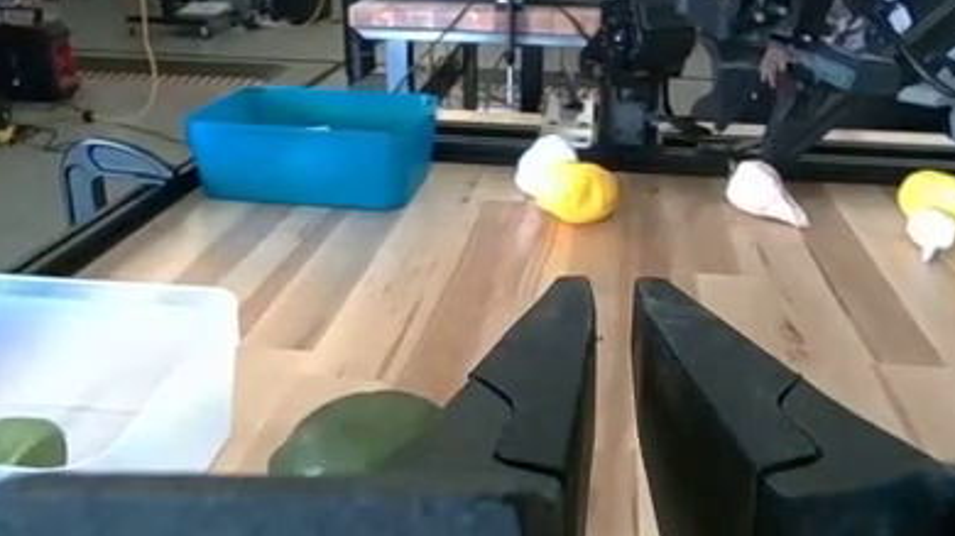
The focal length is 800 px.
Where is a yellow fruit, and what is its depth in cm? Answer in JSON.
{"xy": [576, 197], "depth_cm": 59.5}
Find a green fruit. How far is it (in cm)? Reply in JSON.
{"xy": [11, 441], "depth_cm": 29.4}
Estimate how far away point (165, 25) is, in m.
4.69
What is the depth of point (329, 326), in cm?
45.6
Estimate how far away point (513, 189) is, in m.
0.67
